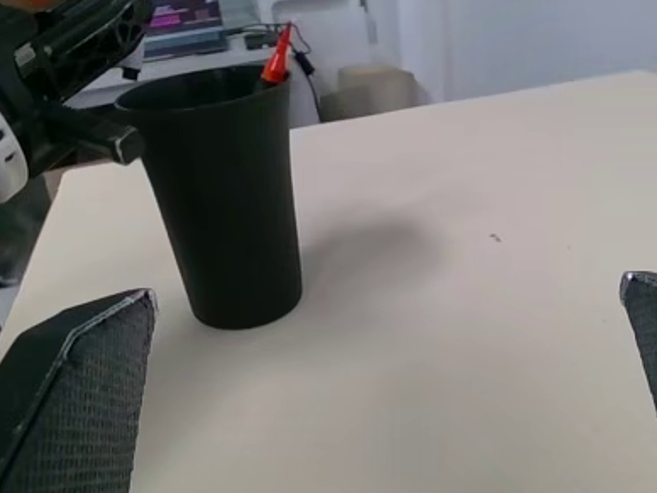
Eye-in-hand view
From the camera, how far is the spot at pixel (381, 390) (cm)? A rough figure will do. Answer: About 27 centimetres.
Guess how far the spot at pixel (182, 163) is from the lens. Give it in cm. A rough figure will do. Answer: About 27 centimetres.
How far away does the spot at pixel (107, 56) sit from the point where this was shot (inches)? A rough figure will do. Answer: About 11 inches.
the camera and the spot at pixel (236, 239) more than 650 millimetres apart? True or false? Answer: False.
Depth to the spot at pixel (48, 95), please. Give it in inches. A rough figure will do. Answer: About 10 inches.
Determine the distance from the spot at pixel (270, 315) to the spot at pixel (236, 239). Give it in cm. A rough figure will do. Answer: About 5 centimetres.
